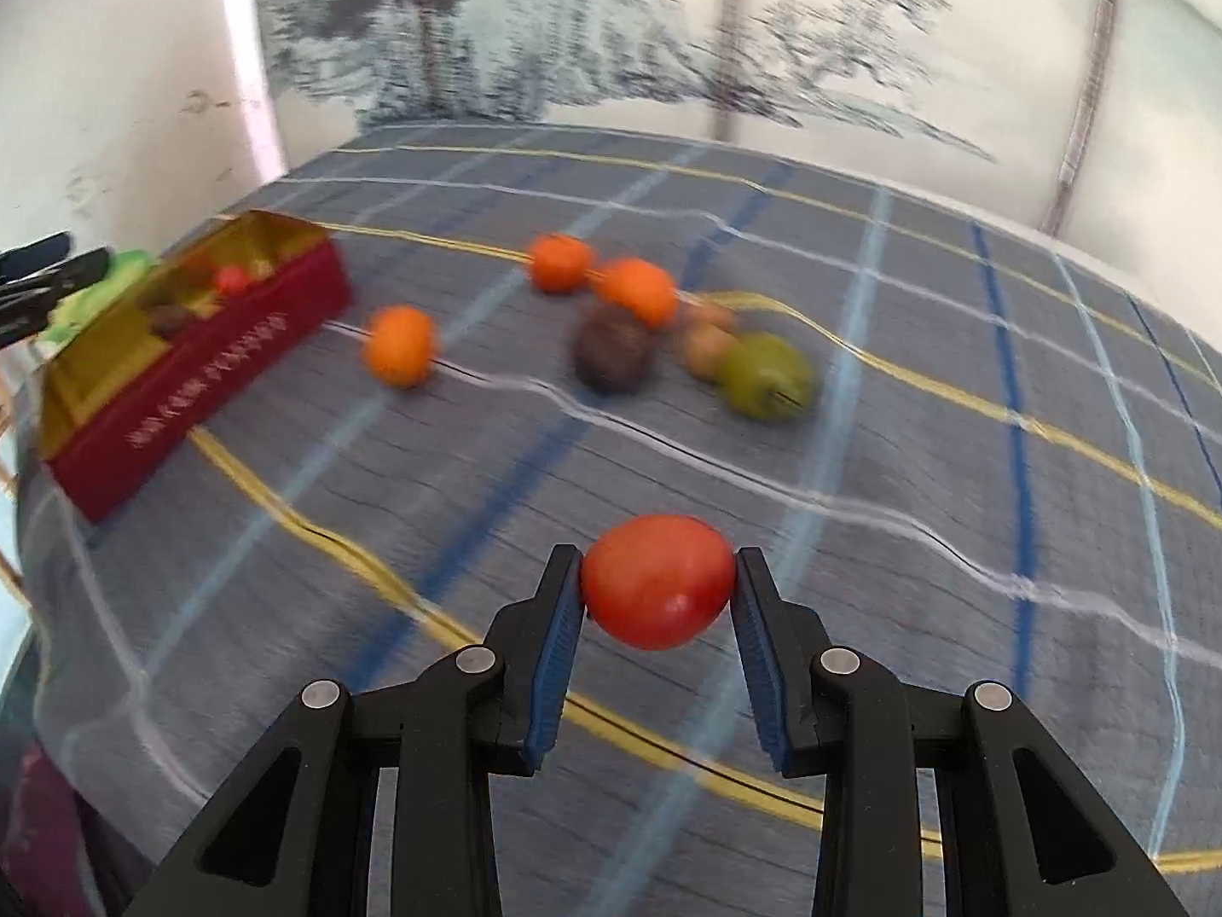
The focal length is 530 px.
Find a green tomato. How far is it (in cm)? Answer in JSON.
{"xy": [763, 374], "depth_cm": 21.5}
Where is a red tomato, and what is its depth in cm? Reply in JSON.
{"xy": [659, 578], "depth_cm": 10.4}
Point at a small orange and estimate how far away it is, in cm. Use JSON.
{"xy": [559, 259], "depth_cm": 28.7}
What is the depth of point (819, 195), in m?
0.45
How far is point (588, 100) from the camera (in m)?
0.69
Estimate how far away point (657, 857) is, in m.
0.11
